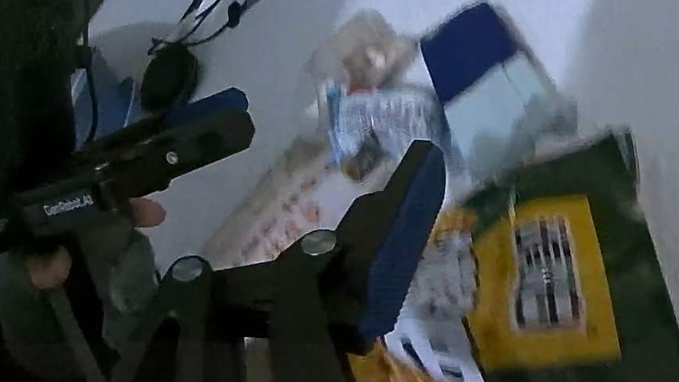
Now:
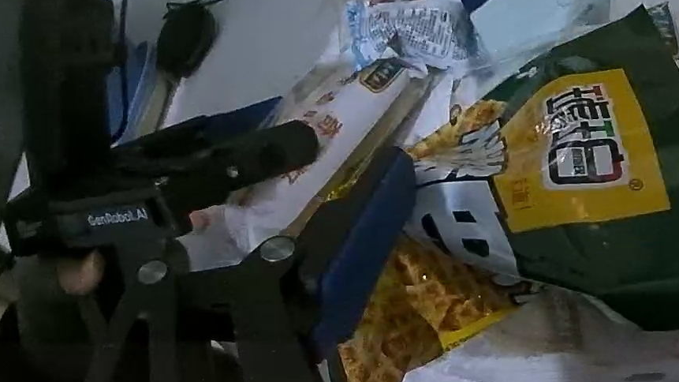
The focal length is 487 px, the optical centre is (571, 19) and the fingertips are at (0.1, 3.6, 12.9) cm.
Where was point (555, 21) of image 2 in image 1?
[524, 129]
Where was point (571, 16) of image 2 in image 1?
[541, 122]
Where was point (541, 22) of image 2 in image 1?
[511, 128]
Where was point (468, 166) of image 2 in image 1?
[443, 293]
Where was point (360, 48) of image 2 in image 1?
[338, 139]
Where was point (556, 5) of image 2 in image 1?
[527, 108]
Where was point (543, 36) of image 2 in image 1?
[512, 143]
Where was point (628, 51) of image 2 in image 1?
[591, 177]
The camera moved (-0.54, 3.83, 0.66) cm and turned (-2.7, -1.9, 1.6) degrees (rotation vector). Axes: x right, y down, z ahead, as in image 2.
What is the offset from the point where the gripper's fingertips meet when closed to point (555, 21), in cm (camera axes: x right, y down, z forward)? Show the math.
Same point in image 1: (524, 129)
Lens distortion: small
Corrected for the turn = (524, 129) rotated by (2.7, 1.9, -1.6) degrees = (543, 106)
Disparity in y = 106 - 21 = 85 px
Pixels from centre = 106 - 19 = 87 px
Depth = (focal length × move down - pixels from centre × move ahead) / disparity = (487 × 3.83 - 87 × 0.66) / 85 = (1865.21 - 57.42) / 85 = 1807.79 / 85 = 21.3 cm
Right of the camera = (x - centre x) × depth / focal length = (555 - 571) × 21.3 / 487 = -0.7 cm
Down from the camera = (y - centre y) × depth / focal length = (21 - 19) × 21.3 / 487 = 0.1 cm
Offset = (right, down, depth) - fingertips = (-0.7, 0.1, 21.3) - (0.1, 3.6, 12.9) = (-0.8, -3.5, 8.4) cm
Between the fingers? no
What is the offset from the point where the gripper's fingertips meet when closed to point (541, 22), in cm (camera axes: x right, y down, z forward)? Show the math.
Same point in image 1: (511, 128)
Lens distortion: small
Corrected for the turn = (511, 128) rotated by (2.7, 1.9, -1.6) degrees = (531, 105)
Disparity in y = 105 - 22 = 83 px
Pixels from centre = 105 - 19 = 86 px
Depth = (focal length × move down - pixels from centre × move ahead) / disparity = (487 × 3.83 - 86 × 0.66) / 83 = (1865.21 - 56.76) / 83 = 1808.45 / 83 = 21.8 cm
Right of the camera = (x - centre x) × depth / focal length = (541 - 571) × 21.8 / 487 = -1.3 cm
Down from the camera = (y - centre y) × depth / focal length = (22 - 19) × 21.8 / 487 = 0.1 cm
Offset = (right, down, depth) - fingertips = (-1.3, 0.1, 21.8) - (0.1, 3.6, 12.9) = (-1.4, -3.5, 8.9) cm
Between the fingers? no
